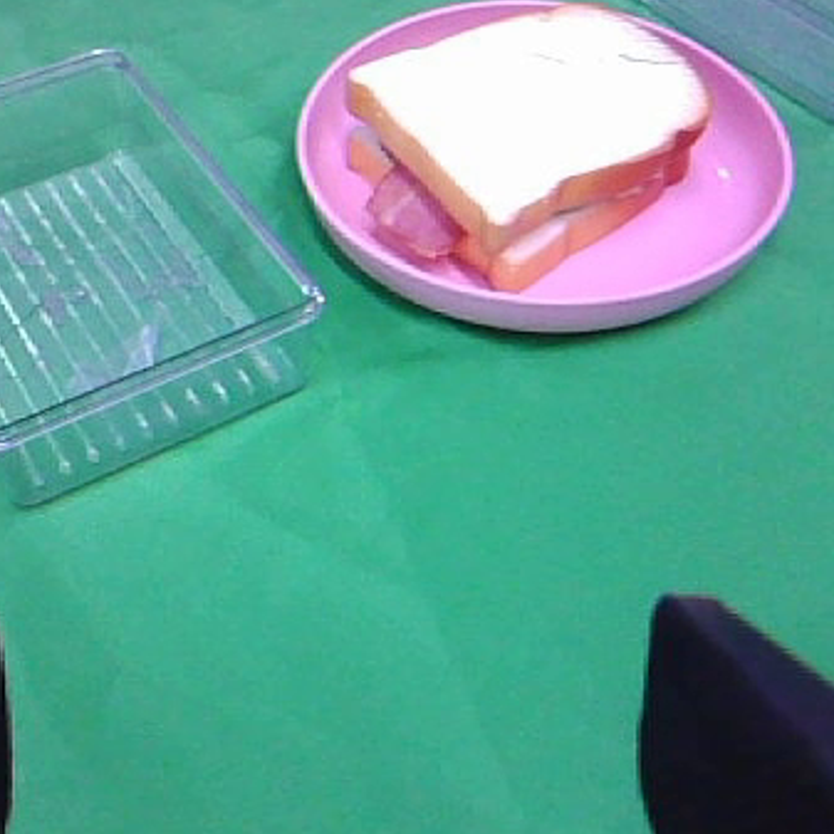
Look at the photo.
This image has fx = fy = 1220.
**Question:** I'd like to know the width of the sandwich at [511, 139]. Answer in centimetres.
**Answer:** 15.1

